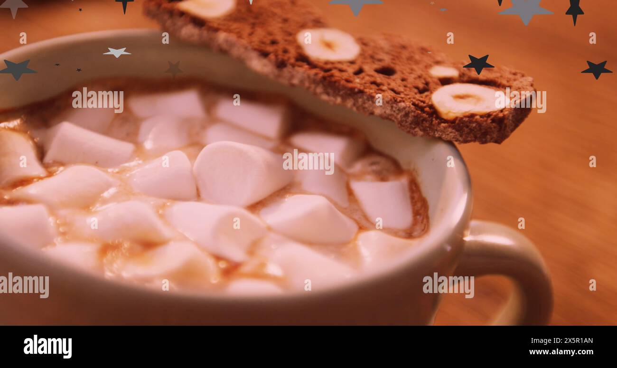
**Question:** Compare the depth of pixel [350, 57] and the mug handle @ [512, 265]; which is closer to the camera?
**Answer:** mug handle @ [512, 265]

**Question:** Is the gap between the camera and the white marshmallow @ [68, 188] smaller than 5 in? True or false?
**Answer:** false

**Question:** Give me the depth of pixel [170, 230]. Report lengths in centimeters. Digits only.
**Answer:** 15.6

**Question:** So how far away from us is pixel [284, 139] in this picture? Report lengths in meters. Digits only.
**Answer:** 0.192

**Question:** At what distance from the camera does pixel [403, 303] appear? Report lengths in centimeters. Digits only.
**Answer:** 14.0

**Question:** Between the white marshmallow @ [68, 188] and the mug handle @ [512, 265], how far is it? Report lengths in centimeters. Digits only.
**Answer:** 8.1

